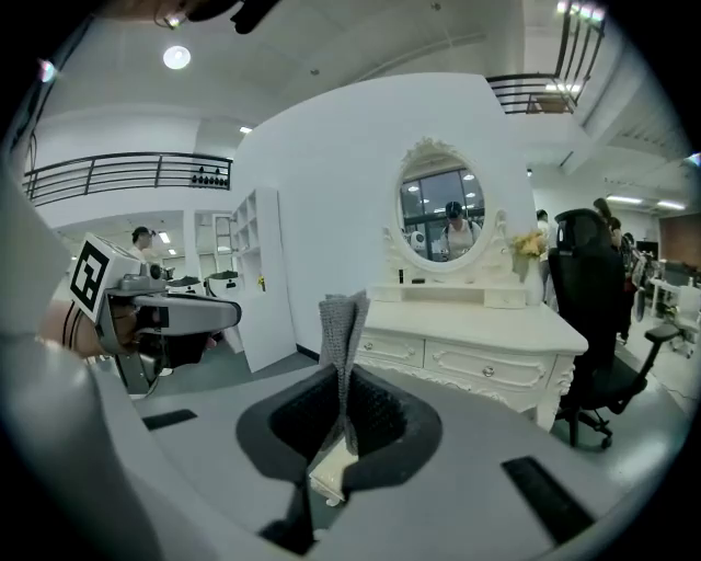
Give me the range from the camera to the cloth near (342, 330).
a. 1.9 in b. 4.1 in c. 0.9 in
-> b
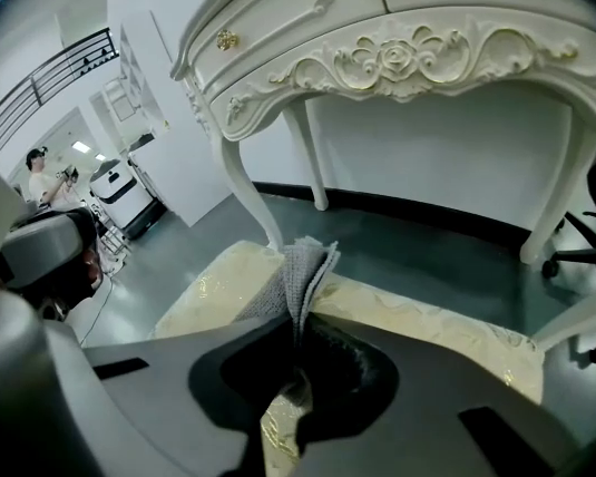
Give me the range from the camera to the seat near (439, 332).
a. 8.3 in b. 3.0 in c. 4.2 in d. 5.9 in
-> b
